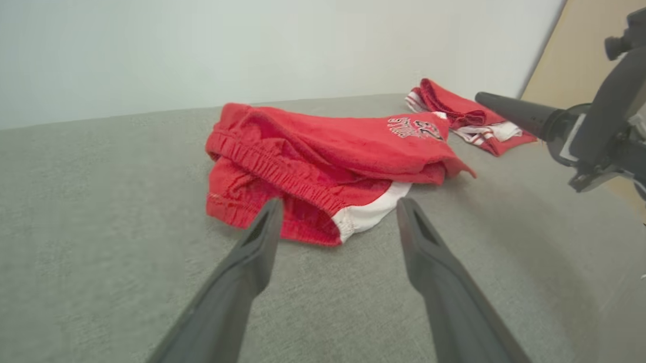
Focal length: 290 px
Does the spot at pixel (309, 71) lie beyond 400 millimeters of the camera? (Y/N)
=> Y
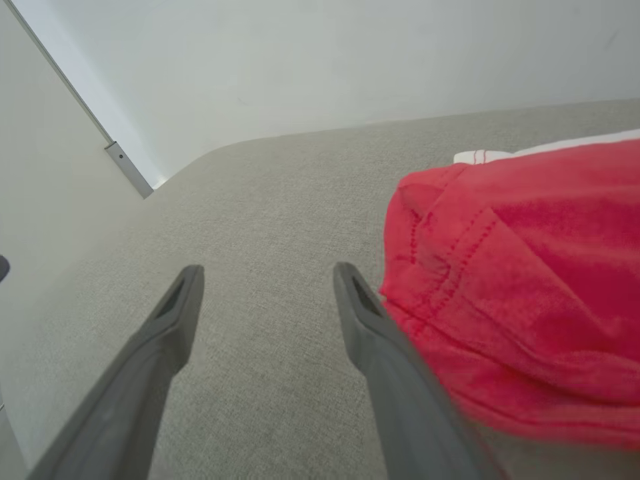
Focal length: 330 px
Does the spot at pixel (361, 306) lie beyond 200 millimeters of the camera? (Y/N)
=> N
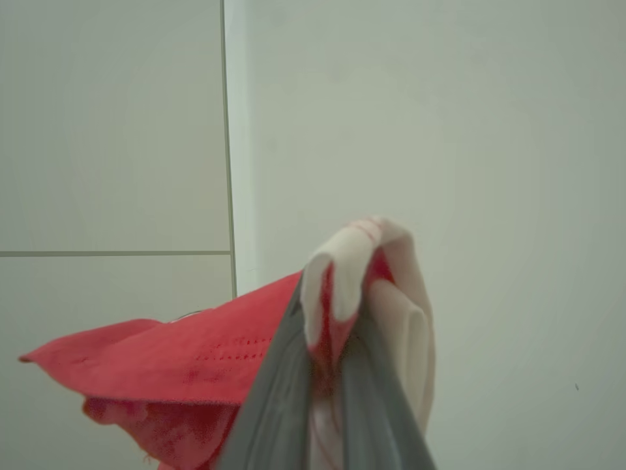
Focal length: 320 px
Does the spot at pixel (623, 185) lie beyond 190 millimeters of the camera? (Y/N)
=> Y
